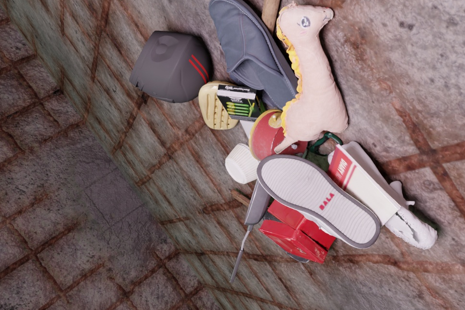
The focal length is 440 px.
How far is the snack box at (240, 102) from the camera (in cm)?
96.8
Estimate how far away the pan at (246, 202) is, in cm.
134.4
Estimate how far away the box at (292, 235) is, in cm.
110.0
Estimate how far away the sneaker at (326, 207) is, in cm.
86.7
